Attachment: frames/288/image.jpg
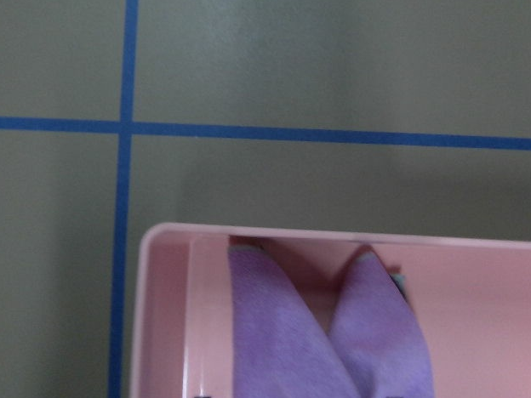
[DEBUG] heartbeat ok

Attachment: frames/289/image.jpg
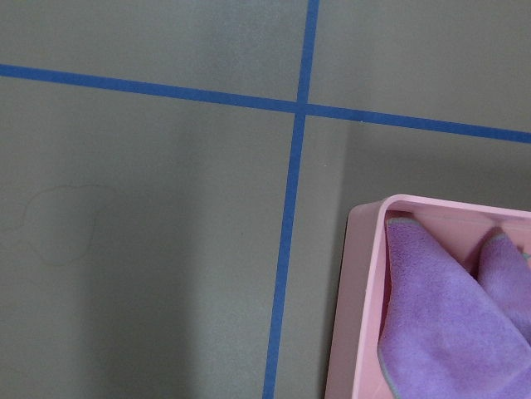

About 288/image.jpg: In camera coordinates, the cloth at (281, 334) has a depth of 25 cm.
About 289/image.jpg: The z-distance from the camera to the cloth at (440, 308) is 30 cm.
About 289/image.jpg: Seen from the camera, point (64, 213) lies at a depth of 33 cm.
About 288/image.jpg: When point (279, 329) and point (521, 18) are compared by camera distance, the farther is point (521, 18).
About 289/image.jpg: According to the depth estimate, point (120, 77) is 33 cm from the camera.
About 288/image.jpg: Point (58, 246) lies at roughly 31 cm from the camera.
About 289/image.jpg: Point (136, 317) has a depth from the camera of 34 cm.
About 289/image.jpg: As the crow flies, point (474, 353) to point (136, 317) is 28 cm.
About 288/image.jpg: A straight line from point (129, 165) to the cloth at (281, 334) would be 18 cm long.
